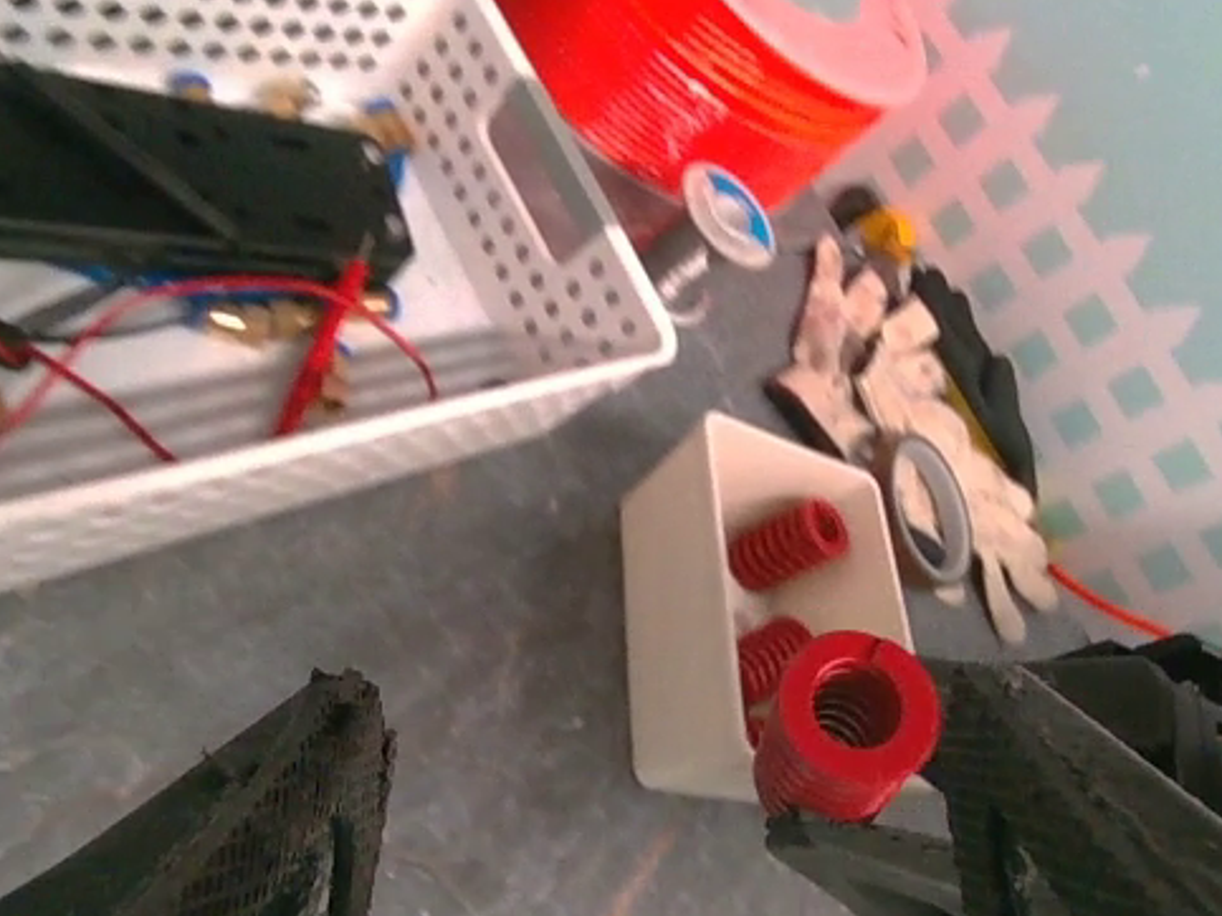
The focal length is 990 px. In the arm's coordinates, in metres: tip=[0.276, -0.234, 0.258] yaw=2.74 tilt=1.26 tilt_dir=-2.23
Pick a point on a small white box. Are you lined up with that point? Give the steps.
Small white box: pixel (681, 611)
Spot straight below the gripper: below the picture
Error right in the picture: about 0.150 m
Error up in the picture: about 0.165 m
Picture right, in the arm's axes = (cos(yaw), sin(yaw)) = (cos(2.74), sin(2.74)) = (-0.920, 0.391)
Picture up, in the arm's axes = (-sin(yaw), cos(yaw)) = (-0.391, -0.920)
Move = error right * picture right + error up * picture up = 0.150 * (-0.920, 0.391) + 0.165 * (-0.391, -0.920) = (-0.203, -0.093) m
New position = tip + move = (0.276, -0.234) + (-0.203, -0.093) = (0.073, -0.327) m
Distance to move = sqrt((-0.203)^2 + (-0.093)^2) = 0.223 m
Lined up (within 0.02 m)? 0.223 >= 0.02, so no
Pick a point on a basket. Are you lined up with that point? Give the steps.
Basket: pixel (583, 282)
Spot straight below the gripper: below the picture
Error right in the picture: about 0.076 m
Error up in the picture: about 0.284 m
Picture right, in the arm's axes = (cos(yaw), sin(yaw)) = (cos(2.74), sin(2.74)) = (-0.920, 0.391)
Picture up, in the arm's axes = (-sin(yaw), cos(yaw)) = (-0.391, -0.920)
Move = error right * picture right + error up * picture up = 0.076 * (-0.920, 0.391) + 0.284 * (-0.391, -0.920) = (-0.181, -0.232) m
New position = tip + move = (0.276, -0.234) + (-0.181, -0.232) = (0.095, -0.466) m
Distance to move = sqrt((-0.181)^2 + (-0.232)^2) = 0.294 m
Lined up (within 0.02 m)? 0.294 >= 0.02, so no
